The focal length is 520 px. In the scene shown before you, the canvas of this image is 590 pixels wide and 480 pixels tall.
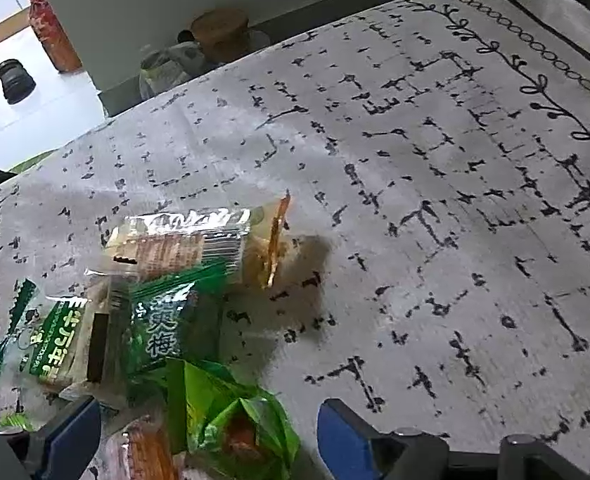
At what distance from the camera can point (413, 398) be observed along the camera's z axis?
18.9cm

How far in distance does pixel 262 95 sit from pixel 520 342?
219 mm

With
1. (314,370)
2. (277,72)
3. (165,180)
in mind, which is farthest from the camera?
(277,72)

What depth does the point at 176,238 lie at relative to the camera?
23.6cm

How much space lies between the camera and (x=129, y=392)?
0.20m

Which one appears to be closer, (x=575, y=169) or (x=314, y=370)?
(x=314, y=370)

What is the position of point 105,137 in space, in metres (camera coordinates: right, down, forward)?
(-0.136, -0.077, 0.362)

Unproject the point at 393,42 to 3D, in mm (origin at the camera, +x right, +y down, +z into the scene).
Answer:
(68, -130, 329)

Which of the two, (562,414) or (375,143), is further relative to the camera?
(375,143)

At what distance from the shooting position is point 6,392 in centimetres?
23.7

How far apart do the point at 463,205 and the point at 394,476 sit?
0.552ft

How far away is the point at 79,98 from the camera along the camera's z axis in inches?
55.25

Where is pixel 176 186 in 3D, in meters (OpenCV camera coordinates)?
(-0.068, -0.031, 0.298)

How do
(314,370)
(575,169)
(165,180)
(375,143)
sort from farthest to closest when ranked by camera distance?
(165,180) → (375,143) → (575,169) → (314,370)

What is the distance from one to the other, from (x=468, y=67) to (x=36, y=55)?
6.229 feet

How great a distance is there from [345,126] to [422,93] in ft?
0.17

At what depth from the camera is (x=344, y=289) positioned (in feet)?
0.74

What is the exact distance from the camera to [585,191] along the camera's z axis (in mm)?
223

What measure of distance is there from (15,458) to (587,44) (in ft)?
1.16

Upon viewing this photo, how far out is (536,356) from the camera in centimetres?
17.3

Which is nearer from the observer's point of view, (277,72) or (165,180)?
(165,180)

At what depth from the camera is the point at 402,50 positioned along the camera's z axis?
0.32 meters

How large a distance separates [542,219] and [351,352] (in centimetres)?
10.7
